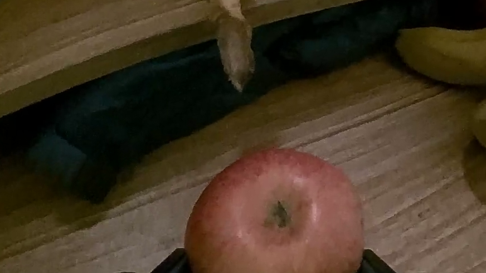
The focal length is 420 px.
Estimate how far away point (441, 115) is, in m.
0.22
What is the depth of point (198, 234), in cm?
12.8
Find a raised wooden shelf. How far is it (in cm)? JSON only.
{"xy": [102, 25], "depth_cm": 14.9}
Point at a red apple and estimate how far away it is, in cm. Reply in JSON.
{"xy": [275, 239], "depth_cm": 12.1}
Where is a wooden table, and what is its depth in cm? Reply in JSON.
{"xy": [408, 186], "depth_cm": 19.2}
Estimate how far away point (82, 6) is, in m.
0.15
